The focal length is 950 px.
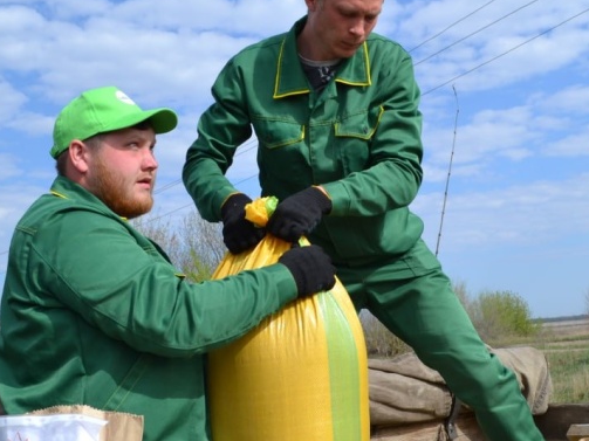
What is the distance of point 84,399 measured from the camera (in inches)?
82.4

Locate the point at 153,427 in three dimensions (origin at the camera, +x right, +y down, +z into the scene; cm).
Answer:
(-32, 47, 214)

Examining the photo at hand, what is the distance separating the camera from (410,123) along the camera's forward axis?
2.84m

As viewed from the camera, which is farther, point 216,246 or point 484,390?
point 216,246

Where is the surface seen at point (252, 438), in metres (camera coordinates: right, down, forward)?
(-0.10, 0.52, 2.25)

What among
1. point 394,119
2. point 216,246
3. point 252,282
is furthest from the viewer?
point 216,246

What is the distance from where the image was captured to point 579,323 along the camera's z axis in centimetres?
4657

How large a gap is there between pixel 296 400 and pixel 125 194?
2.16 ft

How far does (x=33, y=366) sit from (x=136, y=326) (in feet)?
0.99

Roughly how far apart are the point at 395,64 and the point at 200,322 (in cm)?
118

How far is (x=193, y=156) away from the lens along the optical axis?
2975mm

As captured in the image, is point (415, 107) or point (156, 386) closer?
point (156, 386)

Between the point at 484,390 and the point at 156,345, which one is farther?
the point at 484,390

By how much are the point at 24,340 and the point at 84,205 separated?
339mm

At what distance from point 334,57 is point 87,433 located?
1.47 meters

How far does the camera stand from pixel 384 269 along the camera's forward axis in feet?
9.50

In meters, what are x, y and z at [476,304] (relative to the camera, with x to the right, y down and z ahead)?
(3.81, 1.77, 19.71)

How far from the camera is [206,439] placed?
228 cm

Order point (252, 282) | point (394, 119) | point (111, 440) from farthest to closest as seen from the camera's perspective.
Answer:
point (394, 119) → point (252, 282) → point (111, 440)

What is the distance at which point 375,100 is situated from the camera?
2.84m

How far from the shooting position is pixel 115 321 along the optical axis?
2.05 m

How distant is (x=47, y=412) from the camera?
189cm

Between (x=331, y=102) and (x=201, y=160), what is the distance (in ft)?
1.48
